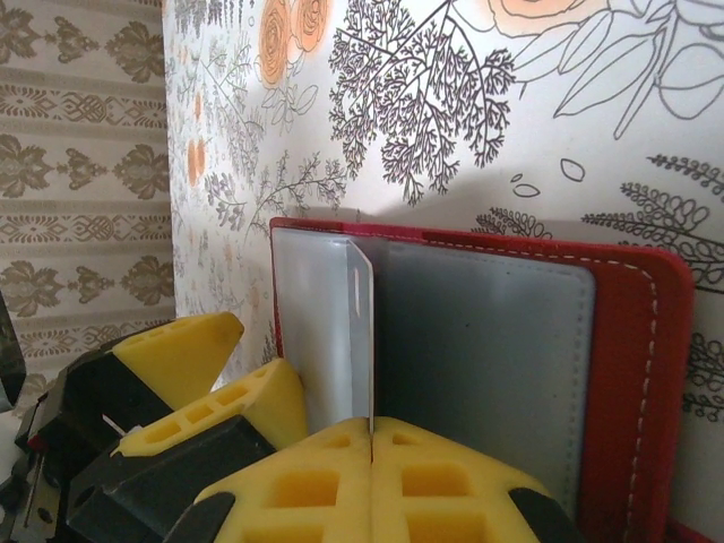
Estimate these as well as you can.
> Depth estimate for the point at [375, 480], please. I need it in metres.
0.066 metres
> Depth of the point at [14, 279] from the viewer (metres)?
0.508 metres
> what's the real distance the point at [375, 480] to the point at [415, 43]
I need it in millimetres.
100 millimetres
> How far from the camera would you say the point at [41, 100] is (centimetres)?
48.9 centimetres
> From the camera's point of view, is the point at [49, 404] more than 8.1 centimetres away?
yes
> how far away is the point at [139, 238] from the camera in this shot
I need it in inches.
22.5 inches
